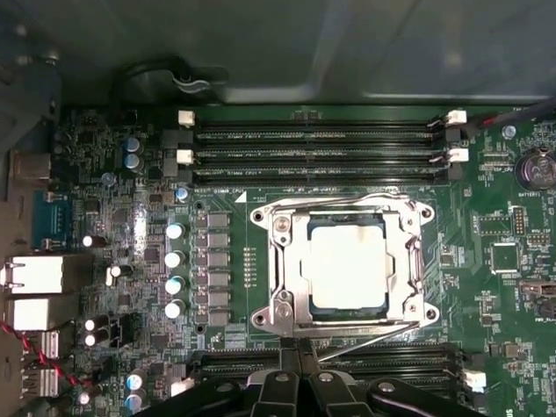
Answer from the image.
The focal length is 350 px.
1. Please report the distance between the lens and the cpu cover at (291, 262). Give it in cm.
About 18.4 centimetres.
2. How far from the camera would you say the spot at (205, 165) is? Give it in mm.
Its depth is about 188 millimetres.
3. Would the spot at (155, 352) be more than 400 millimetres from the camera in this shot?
No.
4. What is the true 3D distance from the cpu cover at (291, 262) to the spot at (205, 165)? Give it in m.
My estimate is 0.069 metres.
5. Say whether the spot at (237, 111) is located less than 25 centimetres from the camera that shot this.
Yes.
